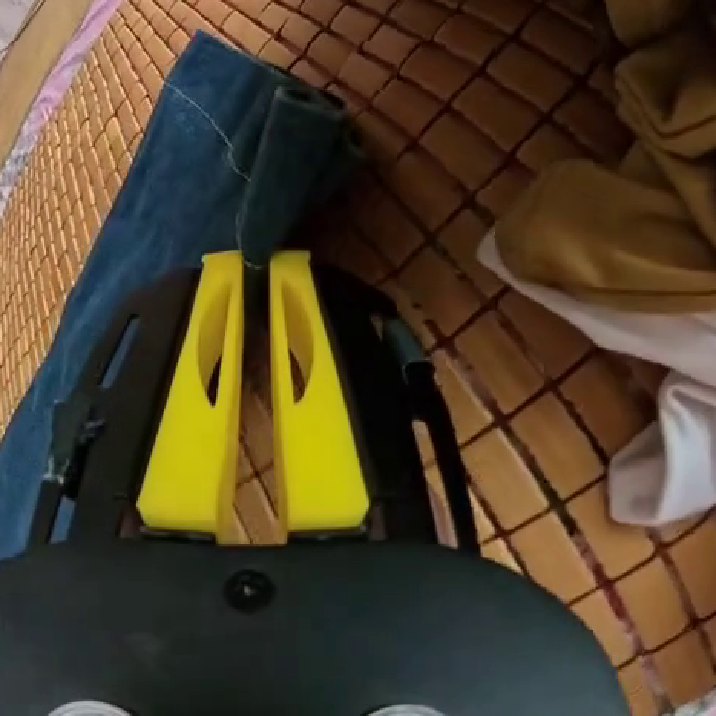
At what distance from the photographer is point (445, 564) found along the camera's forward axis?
2.25 inches

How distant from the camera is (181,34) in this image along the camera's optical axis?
322 mm

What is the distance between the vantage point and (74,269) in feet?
1.25

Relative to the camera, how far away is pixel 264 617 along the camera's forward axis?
0.160 feet

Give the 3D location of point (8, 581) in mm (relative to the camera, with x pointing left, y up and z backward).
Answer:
(43, -33, -42)

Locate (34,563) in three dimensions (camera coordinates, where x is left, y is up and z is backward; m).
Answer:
(0.040, -0.031, -0.045)

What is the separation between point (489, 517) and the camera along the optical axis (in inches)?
6.40

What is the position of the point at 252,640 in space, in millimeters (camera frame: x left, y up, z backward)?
(10, -35, -47)

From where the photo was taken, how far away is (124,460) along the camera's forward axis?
6.5 centimetres

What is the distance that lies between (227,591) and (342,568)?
0.048 ft

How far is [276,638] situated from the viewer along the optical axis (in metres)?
0.05

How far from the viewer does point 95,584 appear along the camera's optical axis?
4.6 centimetres

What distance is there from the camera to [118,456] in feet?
0.21
